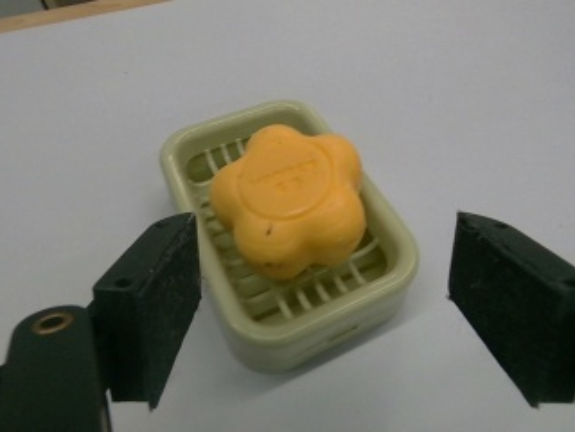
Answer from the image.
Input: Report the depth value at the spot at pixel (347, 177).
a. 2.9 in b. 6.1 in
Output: b
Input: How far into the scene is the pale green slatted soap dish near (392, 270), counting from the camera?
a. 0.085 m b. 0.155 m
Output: b
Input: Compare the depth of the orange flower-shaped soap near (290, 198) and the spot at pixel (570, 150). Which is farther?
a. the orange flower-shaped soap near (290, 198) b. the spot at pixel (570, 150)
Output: b
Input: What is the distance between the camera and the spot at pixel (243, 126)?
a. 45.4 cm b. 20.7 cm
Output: b
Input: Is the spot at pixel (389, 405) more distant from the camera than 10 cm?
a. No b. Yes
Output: b
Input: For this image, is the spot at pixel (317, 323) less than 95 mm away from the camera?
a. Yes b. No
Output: b
